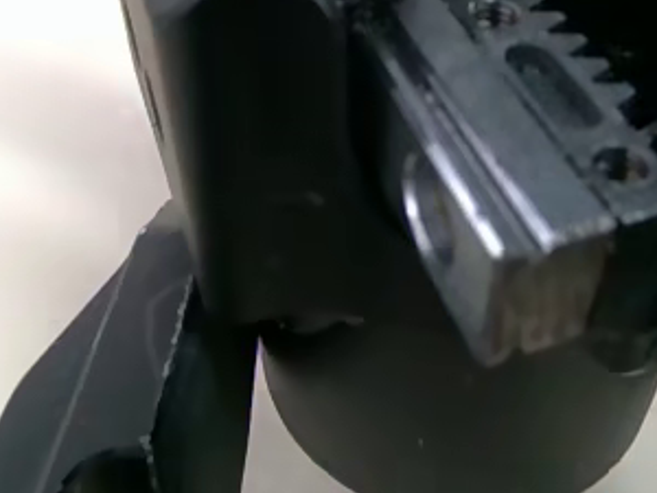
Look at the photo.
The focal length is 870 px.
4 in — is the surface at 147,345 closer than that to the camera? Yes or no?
Yes.
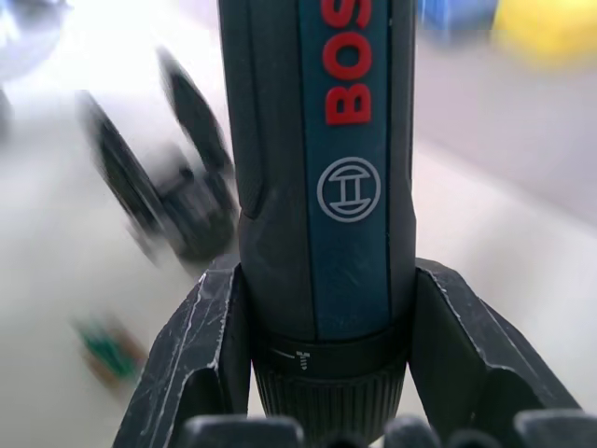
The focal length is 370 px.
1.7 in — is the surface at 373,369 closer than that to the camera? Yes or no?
No.
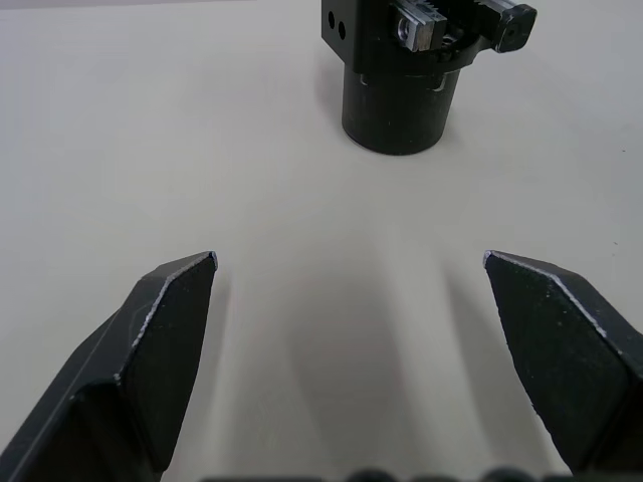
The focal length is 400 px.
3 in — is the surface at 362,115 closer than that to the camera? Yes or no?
No.
